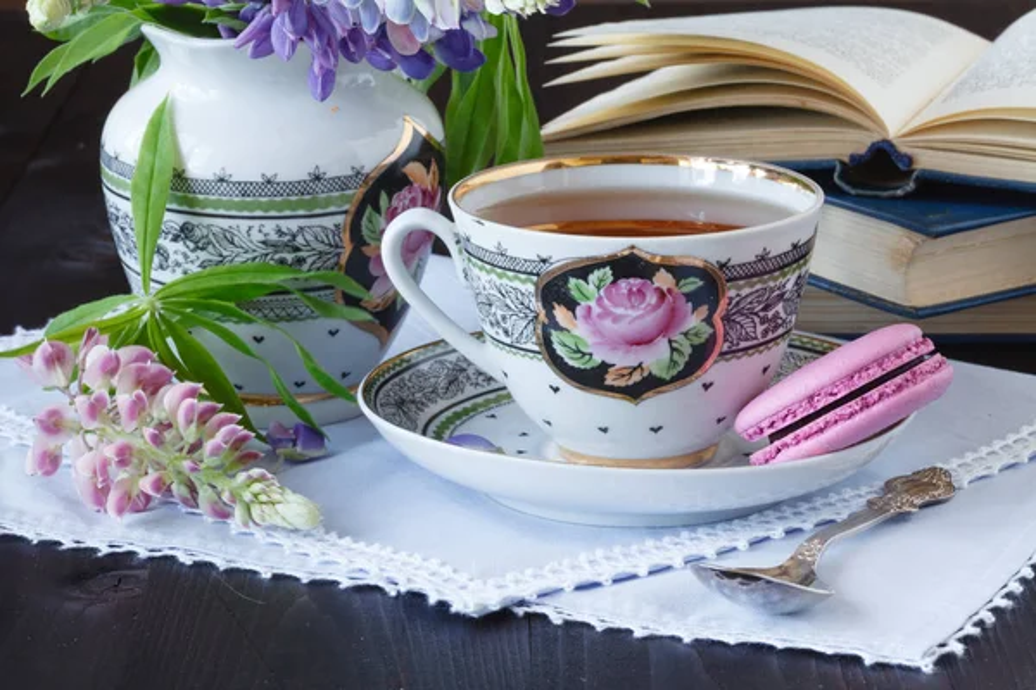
Query: Which sits further from the lens, the silver spoon or the stacked book at (924, 261)?
Result: stacked book
Query: the depth at the book page at (831, 45)? Report lengths in cm. Leave out the unit.
Result: 87.2
Query: Along the viewing direction, how far away is the white ceramic vase? Report lengths in cm. Leave out the unit.
Result: 71.4
